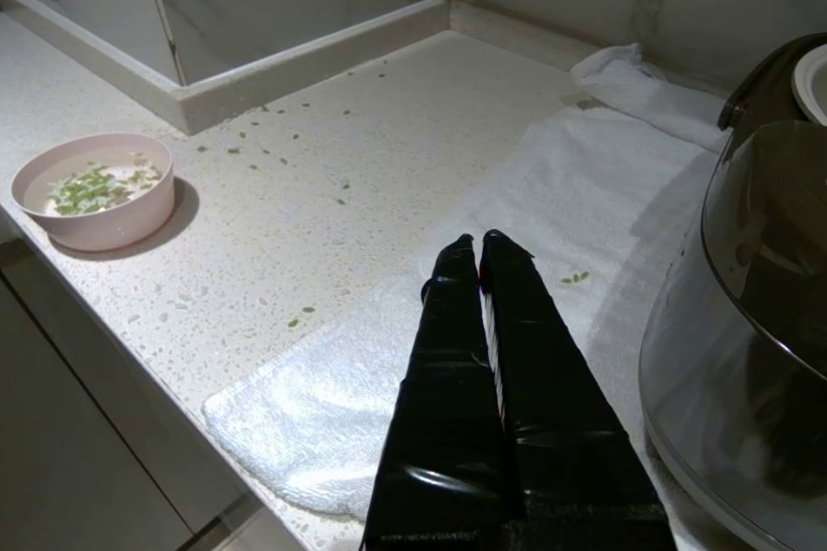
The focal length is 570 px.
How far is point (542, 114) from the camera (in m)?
0.629
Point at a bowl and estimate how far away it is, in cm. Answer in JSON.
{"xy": [108, 154], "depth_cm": 49.5}
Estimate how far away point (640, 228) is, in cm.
47.9
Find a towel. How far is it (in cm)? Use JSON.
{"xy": [594, 191], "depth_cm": 51.5}
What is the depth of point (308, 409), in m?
0.348
